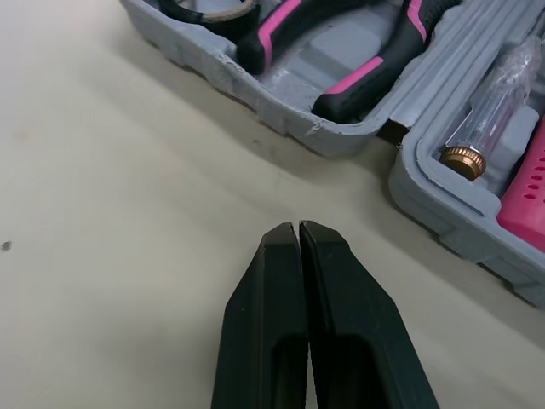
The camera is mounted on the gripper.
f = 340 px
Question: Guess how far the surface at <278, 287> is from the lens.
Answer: 0.067 m.

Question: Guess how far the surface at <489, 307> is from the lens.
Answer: 0.102 m.

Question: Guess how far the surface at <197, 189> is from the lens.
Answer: 0.116 m.

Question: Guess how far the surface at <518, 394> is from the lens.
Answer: 0.093 m.

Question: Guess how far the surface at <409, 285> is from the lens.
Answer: 0.104 m.

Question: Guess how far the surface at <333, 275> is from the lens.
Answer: 0.069 m.

